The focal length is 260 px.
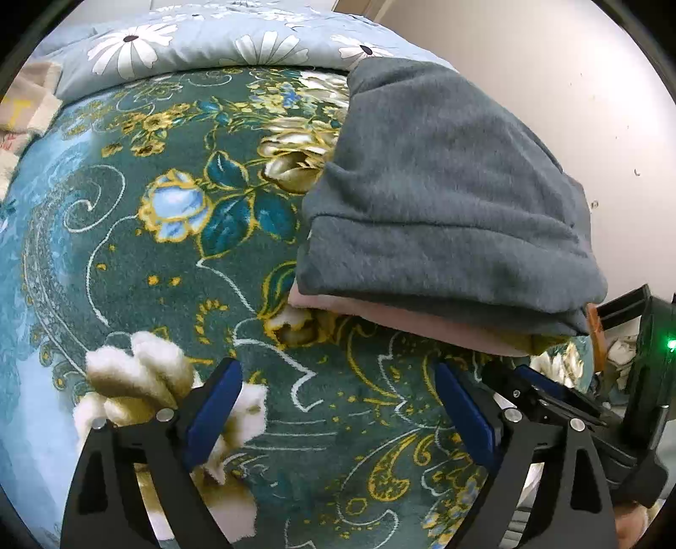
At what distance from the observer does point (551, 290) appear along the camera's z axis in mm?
114

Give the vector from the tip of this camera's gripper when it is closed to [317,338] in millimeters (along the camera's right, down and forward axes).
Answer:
(-13, -1, 52)

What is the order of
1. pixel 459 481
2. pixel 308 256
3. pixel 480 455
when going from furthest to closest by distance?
1. pixel 459 481
2. pixel 308 256
3. pixel 480 455

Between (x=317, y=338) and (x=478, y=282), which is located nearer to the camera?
(x=478, y=282)

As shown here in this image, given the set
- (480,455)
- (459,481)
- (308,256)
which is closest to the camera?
(480,455)

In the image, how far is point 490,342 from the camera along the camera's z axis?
0.652 feet

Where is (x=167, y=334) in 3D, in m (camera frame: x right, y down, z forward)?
(-0.114, 0.030, 0.147)

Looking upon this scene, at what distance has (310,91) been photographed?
1.019 feet

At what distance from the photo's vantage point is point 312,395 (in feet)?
0.544

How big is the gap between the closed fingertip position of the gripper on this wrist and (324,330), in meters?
0.056

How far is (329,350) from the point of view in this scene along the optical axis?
7.15 inches

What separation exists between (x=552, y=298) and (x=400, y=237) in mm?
106

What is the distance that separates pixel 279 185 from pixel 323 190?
0.450ft

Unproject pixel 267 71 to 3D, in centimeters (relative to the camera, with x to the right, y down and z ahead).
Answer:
(-11.4, -36.3, 30.5)

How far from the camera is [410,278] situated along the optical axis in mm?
105

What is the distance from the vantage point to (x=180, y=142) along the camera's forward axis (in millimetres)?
206

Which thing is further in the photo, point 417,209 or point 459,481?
point 459,481

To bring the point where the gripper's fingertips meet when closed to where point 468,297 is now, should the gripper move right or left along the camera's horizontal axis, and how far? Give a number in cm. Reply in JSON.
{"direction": "right", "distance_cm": 6.5}

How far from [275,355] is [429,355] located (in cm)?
12.7

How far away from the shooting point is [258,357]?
0.164 meters

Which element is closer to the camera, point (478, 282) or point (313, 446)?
point (478, 282)

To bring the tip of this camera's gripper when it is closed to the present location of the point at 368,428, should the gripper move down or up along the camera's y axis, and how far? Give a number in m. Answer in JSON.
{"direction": "down", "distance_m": 0.065}

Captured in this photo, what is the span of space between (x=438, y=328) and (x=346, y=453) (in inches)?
4.49

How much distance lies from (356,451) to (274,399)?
7.0cm

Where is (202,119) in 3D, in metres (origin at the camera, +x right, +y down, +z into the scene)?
(-0.158, -0.201, 0.226)

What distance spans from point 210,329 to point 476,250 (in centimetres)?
16.5

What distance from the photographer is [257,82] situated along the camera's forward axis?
11.17 inches
